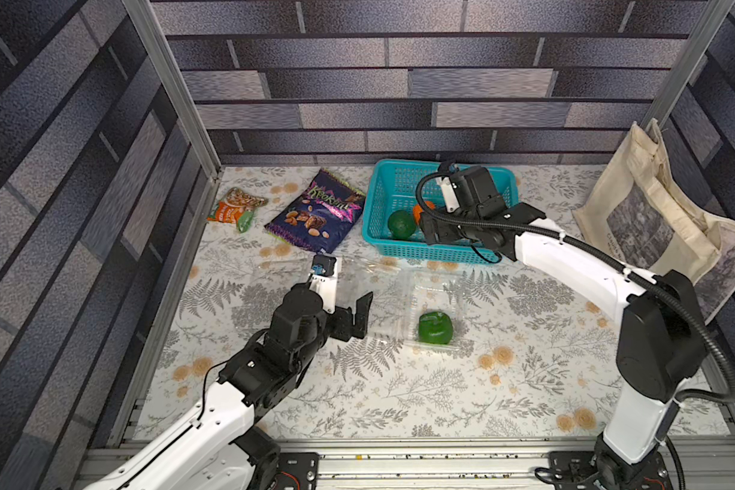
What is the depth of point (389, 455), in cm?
79.3
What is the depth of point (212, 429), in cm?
50.8
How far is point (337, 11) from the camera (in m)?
0.94
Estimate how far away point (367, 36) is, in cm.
98.4
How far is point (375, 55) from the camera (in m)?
1.02
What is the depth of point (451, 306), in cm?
96.6
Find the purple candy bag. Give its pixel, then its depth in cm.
(320, 217), 105.5 cm
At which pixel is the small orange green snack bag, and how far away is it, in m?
(238, 207), 1.091 m
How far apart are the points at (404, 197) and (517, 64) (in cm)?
42.9
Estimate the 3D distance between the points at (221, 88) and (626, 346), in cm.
101.6
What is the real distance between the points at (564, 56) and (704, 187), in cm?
42.8
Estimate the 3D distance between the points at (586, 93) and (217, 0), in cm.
88.8
